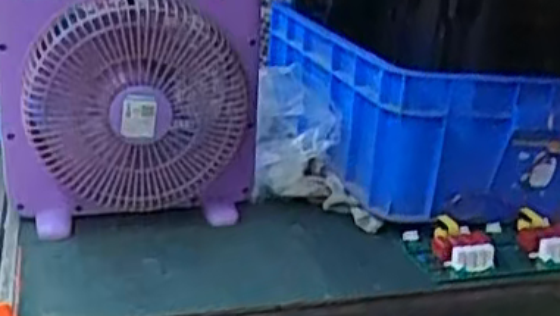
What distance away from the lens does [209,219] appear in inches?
41.88

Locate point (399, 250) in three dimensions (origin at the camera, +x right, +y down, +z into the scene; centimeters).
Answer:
(14.6, 11.3, 102.1)

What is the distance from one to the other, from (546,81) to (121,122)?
521 mm

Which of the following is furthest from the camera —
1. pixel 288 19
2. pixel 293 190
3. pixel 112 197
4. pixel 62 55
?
pixel 288 19

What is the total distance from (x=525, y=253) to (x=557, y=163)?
0.163 metres

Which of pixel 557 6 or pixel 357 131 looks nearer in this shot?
pixel 557 6

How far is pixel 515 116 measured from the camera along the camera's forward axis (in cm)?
104.3

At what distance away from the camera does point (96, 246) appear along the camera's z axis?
98.9cm

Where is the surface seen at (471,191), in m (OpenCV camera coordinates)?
(0.241, 0.043, 1.052)

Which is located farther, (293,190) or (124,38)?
(293,190)

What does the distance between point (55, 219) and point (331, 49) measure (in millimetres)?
452

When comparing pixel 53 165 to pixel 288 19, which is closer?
pixel 53 165

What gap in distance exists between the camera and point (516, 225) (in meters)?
1.063

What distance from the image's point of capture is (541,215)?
3.585 ft

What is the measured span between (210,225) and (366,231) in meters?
0.196

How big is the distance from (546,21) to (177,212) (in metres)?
0.512

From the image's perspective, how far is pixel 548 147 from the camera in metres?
1.075

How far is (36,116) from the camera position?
0.963 meters

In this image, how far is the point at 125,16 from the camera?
38.00 inches

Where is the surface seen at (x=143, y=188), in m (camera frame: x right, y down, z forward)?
(-0.163, 0.037, 1.010)

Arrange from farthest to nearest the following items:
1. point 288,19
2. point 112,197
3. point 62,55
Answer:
point 288,19 → point 112,197 → point 62,55

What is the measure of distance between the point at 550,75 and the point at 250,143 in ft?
1.284

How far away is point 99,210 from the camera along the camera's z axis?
1.031m
